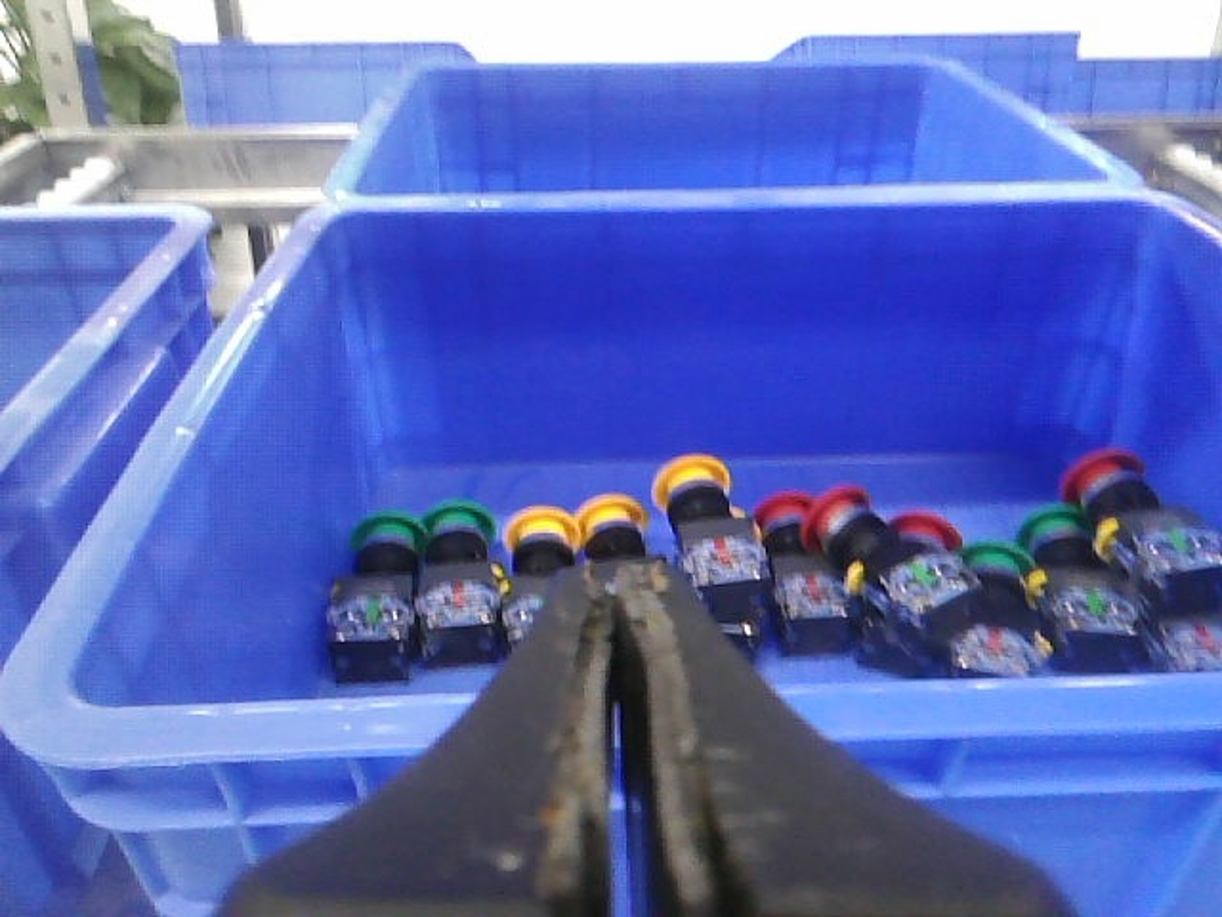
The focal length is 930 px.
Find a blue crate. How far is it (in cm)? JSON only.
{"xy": [902, 123], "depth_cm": 75.5}
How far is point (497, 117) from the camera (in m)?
0.736
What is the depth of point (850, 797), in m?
0.069
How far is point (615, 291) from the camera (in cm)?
47.8
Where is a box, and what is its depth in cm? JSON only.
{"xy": [927, 344], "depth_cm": 50.5}
